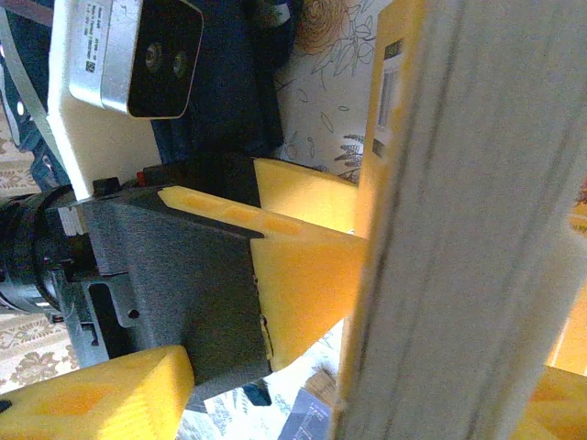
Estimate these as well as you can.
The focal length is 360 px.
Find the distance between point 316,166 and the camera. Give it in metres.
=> 0.205
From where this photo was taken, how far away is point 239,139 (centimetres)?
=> 19.6
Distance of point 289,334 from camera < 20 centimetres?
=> yes
